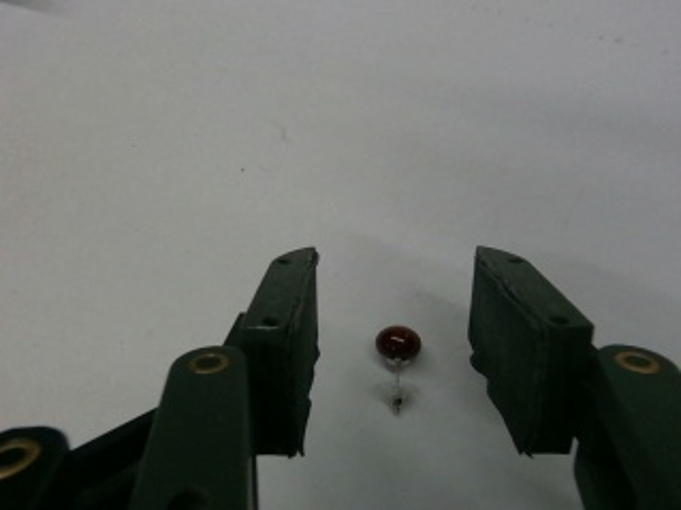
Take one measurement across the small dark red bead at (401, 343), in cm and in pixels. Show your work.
Real size ≈ 1.1 cm
Edge pixels: (376, 343), (419, 343)
Apparent size = 419 − 376 = 43 px
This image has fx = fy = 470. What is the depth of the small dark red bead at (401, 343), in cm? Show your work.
Distance = focal length × real size ÷ apparent size = 470 × 1.1 ÷ 43 = 12.0 cm
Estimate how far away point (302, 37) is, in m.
0.183
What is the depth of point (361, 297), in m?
0.132
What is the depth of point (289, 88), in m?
0.171
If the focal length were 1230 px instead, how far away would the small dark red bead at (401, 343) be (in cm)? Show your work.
Distance = focal length × real size ÷ apparent size = 1230 × 1.1 ÷ 43 = 31.5 cm
